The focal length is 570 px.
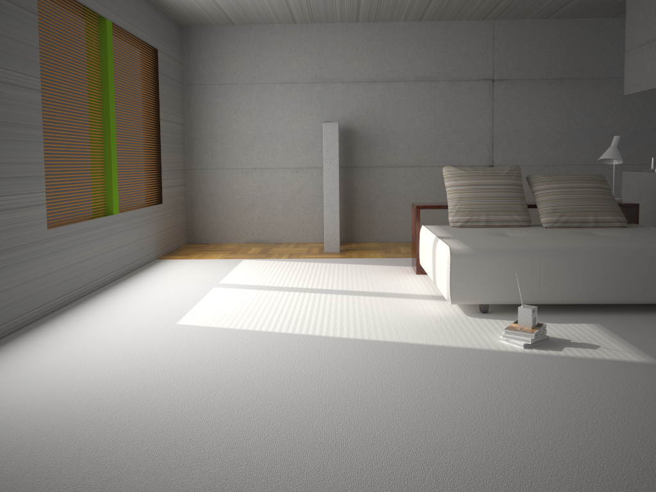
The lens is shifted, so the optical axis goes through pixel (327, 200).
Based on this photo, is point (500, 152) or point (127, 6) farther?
point (500, 152)

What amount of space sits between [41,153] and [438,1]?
4939mm

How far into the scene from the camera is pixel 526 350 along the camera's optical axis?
11.4 ft

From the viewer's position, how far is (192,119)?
821cm

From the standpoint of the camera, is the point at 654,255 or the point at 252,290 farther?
the point at 252,290

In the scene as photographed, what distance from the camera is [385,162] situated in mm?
8166

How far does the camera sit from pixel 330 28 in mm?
8058

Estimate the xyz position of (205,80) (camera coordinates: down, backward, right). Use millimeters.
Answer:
(-1734, -8164, -1768)

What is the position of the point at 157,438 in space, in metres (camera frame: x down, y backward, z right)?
(1.01, -2.41, -0.73)

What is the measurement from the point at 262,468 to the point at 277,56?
22.0 feet

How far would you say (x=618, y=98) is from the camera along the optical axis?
800cm

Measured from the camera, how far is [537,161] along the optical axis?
8.10m

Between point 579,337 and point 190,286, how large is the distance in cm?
342

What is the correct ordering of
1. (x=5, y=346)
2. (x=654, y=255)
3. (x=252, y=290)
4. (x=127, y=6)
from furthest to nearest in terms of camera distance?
(x=127, y=6), (x=252, y=290), (x=654, y=255), (x=5, y=346)

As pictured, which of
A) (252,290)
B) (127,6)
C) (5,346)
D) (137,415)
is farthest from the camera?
(127,6)

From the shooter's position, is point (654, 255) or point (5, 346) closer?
point (5, 346)

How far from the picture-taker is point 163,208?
7.23 m

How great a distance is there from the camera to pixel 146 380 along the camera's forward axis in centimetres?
306

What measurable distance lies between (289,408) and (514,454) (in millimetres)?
1025

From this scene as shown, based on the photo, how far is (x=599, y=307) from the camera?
14.7 feet

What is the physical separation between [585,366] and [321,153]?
215 inches

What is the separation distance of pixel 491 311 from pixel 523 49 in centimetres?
493

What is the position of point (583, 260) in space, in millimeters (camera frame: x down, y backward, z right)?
(443, -4197, 1892)
